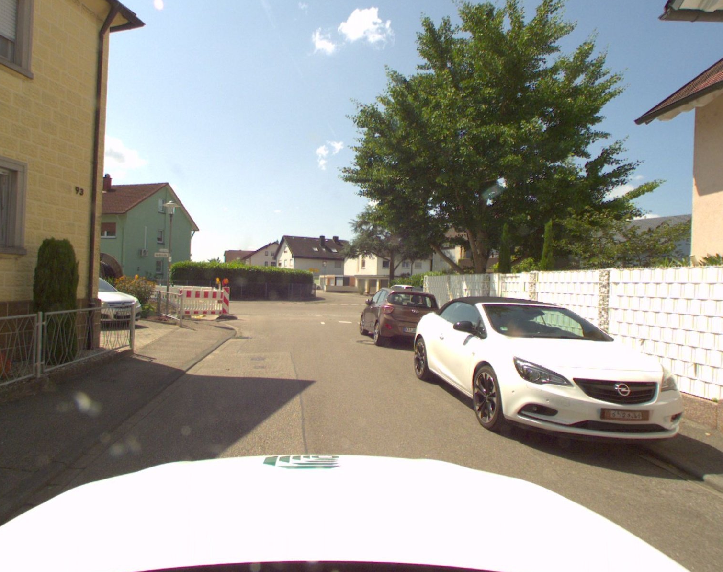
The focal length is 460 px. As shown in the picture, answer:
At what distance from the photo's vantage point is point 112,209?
34.5 meters

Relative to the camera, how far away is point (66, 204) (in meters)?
7.75

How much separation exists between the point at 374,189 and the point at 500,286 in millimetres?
6650

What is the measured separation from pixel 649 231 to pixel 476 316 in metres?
7.68

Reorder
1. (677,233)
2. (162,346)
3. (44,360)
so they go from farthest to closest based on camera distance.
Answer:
(677,233)
(162,346)
(44,360)

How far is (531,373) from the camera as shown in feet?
16.6

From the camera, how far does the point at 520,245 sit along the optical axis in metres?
16.0

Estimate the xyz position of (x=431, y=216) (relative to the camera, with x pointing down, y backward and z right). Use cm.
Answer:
(-255, -1777, 244)

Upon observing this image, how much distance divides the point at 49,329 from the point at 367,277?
6064cm

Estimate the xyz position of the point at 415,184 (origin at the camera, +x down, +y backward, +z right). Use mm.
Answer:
(-3058, -14542, 1538)

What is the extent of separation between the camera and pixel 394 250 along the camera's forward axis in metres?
58.2

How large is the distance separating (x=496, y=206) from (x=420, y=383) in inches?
438

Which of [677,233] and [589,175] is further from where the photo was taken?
[589,175]

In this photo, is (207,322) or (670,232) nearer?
(670,232)

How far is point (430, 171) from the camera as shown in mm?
15242

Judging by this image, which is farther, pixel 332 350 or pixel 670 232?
pixel 670 232

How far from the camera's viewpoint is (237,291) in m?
32.5

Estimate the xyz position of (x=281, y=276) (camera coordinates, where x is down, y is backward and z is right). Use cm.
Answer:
(-74, -3526, -635)

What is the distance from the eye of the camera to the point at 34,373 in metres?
5.33

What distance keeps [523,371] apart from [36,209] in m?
7.67

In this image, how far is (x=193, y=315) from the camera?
17772 millimetres

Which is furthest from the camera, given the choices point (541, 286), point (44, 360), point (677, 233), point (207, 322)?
point (207, 322)

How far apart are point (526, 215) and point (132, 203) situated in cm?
3155
